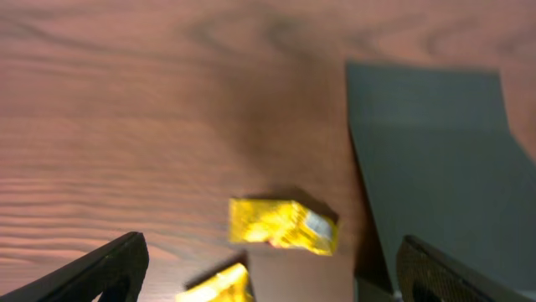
How much reach is still needed along the approach axis to get level with the yellow snack packet at pixel (278, 222)? Roughly is fine. -> about 13 cm
